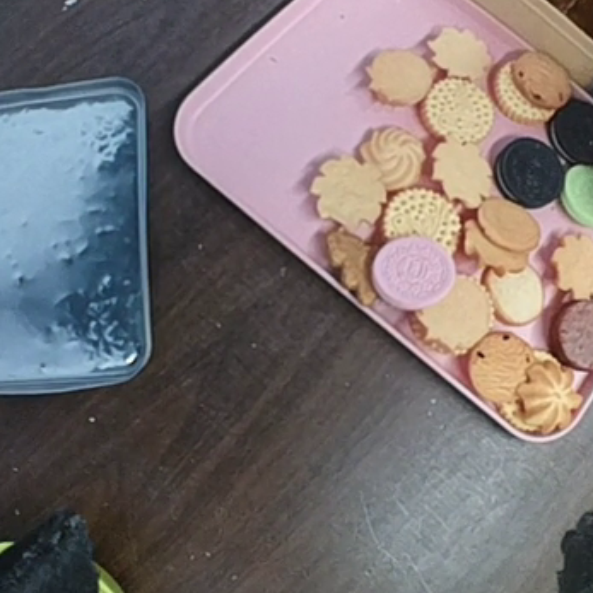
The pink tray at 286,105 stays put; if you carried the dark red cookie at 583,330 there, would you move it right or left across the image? left
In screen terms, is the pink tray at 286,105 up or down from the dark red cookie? up
